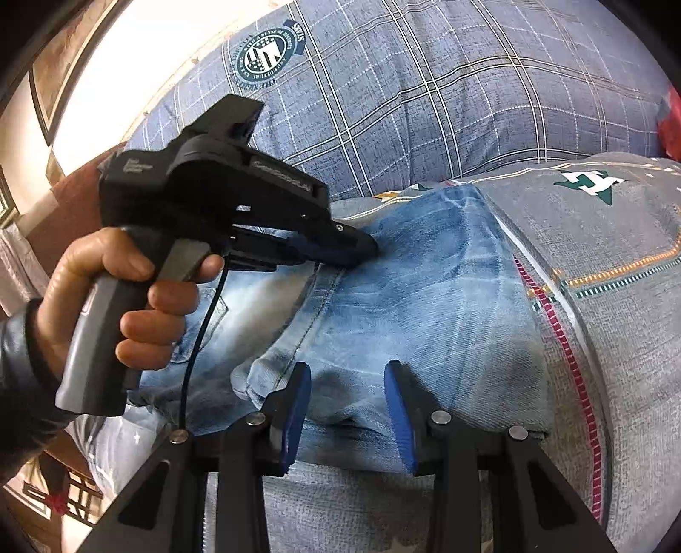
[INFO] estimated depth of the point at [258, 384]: 13.9 cm
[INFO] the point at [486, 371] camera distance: 9.1 cm
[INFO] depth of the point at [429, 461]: 6.1 cm
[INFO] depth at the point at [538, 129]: 23.9 cm
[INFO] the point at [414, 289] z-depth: 14.0 cm
